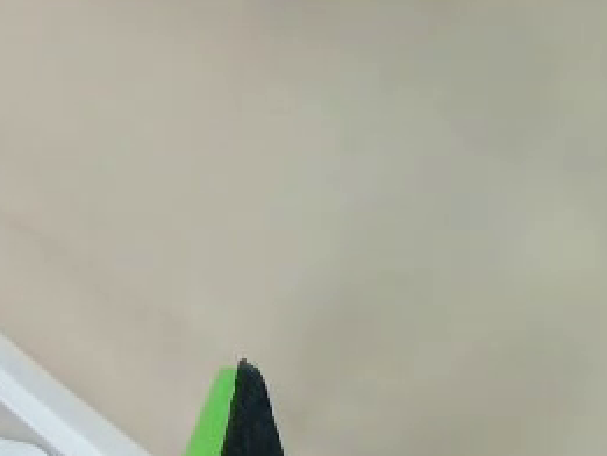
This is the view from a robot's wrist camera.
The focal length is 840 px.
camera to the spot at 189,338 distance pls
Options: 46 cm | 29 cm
46 cm
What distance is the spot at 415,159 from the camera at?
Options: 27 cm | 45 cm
45 cm
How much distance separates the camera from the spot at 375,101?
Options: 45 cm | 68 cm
45 cm
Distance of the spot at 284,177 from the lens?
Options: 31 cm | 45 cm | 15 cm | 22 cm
45 cm
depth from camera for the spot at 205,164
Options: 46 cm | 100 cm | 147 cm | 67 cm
46 cm
